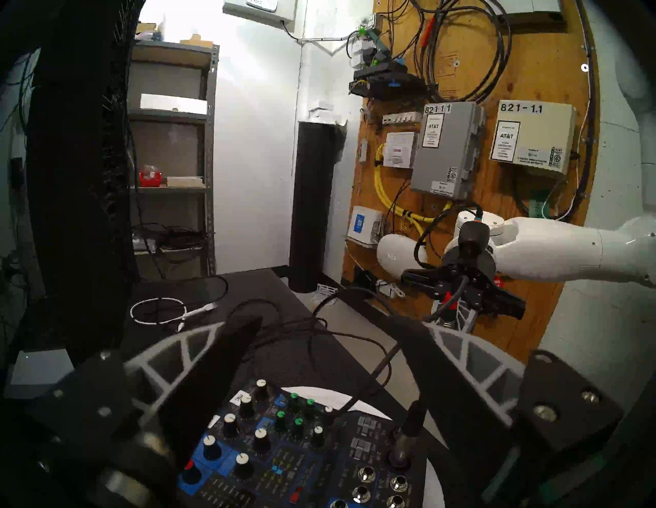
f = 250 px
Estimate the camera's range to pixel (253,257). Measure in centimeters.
I'd estimate 191.7 cm.
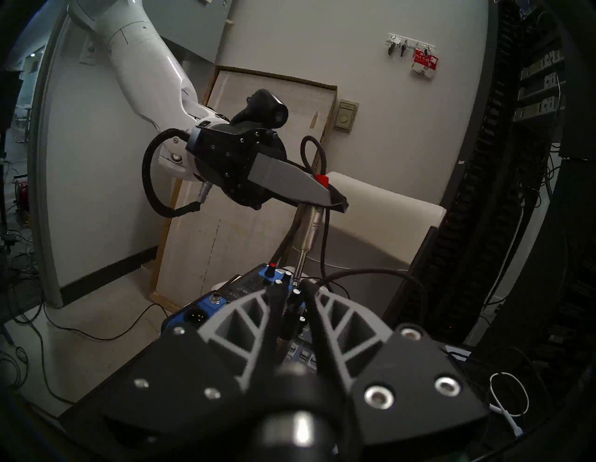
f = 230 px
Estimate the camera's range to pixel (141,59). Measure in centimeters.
I'd estimate 23.5 cm.
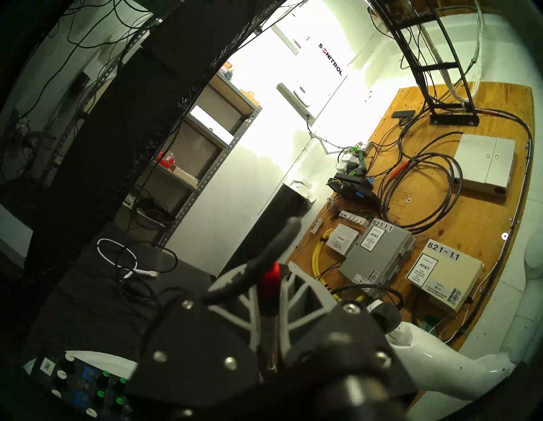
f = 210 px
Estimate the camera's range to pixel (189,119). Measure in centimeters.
I'd estimate 135.8 cm.
